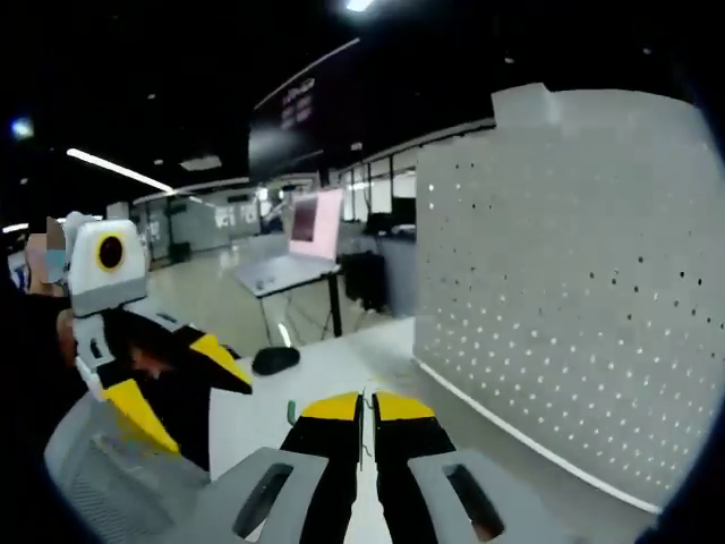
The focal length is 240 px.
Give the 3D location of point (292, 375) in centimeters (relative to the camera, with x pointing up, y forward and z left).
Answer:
(-17.6, 40.2, 13.5)

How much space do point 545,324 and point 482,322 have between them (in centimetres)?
9.2

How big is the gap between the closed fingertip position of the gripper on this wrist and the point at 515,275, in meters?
0.193

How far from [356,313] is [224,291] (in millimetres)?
2326

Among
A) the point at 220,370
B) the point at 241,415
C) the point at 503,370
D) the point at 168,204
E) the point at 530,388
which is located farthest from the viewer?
the point at 168,204

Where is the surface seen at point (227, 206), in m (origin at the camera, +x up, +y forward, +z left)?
(1.626, 4.516, 3.089)

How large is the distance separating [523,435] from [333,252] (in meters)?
0.626

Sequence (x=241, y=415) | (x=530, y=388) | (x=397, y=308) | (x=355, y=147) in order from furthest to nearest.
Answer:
1. (x=397, y=308)
2. (x=355, y=147)
3. (x=241, y=415)
4. (x=530, y=388)

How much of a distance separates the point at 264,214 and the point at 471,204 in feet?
15.940

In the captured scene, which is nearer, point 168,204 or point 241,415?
point 241,415

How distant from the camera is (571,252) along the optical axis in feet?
0.535

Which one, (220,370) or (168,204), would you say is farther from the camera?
(168,204)

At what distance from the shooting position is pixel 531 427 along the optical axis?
207 millimetres

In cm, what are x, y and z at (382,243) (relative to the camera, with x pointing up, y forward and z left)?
(40.3, 260.2, -17.7)

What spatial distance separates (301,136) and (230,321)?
2582mm

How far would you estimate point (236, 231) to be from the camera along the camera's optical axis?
4671 mm

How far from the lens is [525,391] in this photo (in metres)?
0.223

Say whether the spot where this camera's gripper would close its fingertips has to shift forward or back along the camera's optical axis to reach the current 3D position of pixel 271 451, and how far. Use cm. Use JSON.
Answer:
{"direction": "back", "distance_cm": 7.5}

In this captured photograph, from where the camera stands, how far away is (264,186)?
4.627 m

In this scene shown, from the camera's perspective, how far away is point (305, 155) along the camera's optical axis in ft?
1.933

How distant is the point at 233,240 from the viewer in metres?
4.698

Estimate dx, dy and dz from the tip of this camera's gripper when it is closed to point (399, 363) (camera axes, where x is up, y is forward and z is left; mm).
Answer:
(-103, 306, -52)

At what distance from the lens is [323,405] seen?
8.7 cm

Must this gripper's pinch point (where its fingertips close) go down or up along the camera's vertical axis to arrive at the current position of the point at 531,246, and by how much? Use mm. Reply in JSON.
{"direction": "up", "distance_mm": 90}

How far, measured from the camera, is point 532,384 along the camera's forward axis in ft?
0.696

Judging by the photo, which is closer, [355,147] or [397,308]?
[355,147]

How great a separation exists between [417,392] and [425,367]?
0.214 feet
